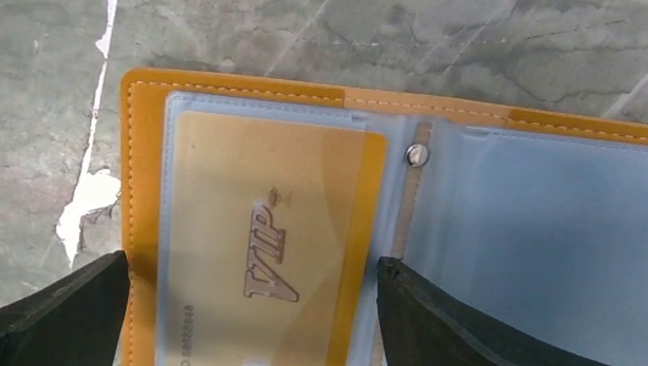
* **the card holder seen at x=139, y=215 distance to camera:** 14.5 cm
* **camera depth of the orange-tan credit card seen at x=267, y=252:** 14.5 cm
* **measured distance the card holder seen at x=139, y=215 to the orange-tan credit card seen at x=267, y=252:** 3.8 cm
